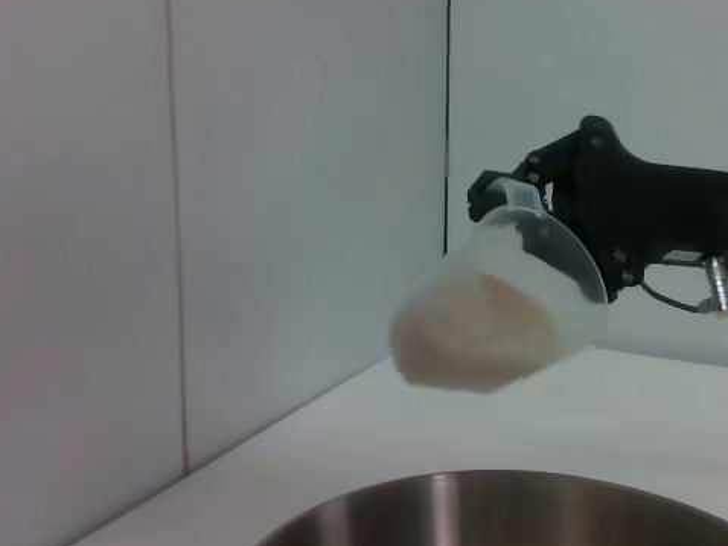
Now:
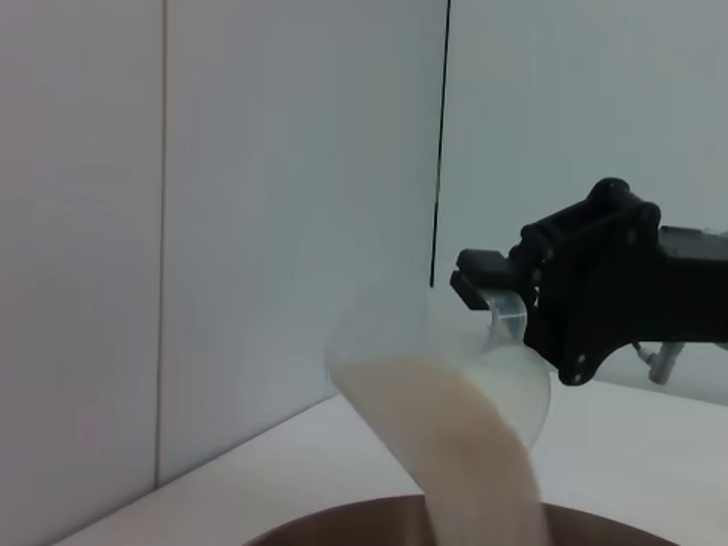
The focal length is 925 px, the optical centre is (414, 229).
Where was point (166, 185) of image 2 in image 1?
[182, 175]
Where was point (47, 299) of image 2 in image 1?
[71, 294]
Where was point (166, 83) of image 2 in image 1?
[177, 73]
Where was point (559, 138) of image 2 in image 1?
[571, 109]
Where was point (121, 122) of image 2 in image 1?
[134, 115]
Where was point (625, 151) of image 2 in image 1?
[638, 120]
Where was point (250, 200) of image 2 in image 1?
[265, 186]
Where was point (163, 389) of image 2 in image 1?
[189, 377]
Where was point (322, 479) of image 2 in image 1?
[349, 459]
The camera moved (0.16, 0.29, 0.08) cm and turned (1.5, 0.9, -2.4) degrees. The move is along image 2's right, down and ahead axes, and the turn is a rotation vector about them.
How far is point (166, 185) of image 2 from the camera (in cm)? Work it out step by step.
Match in image 1: (182, 175)
Lens distortion: small
Without the rotation = (182, 175) rotated by (-1.5, -0.9, 2.4) degrees = (169, 189)
Shift in y = 189 - 185 = 4 px, too small to triangulate
Depth ≈ 59.4 cm
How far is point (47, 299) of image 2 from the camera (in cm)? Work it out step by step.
Match in image 1: (71, 294)
Lens distortion: small
Without the rotation = (71, 294) rotated by (-1.5, -0.9, 2.4) degrees = (51, 304)
Shift in y = 304 - 299 = 5 px, too small to triangulate
Depth ≈ 52.0 cm
